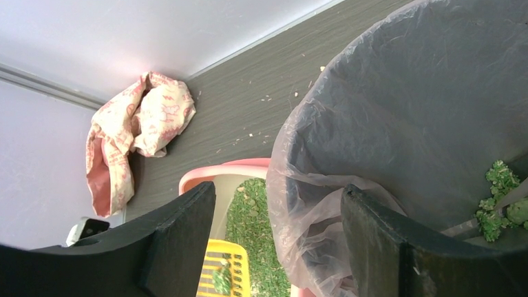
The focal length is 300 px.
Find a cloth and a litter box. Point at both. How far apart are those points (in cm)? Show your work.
Cloth: at (146, 115), depth ≈ 69.8 cm
Litter box: at (235, 171), depth ≈ 41.2 cm
Gap across the image ≈ 27.9 cm
Depth gap = 69.8 - 41.2 = 28.6 cm
Distance = sqrt(gap across the image^2 + depth gap^2) = sqrt(27.9^2 + 28.6^2) = 40.0 cm
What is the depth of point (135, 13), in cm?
59.1
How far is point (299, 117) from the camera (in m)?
0.226
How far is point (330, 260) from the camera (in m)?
0.199
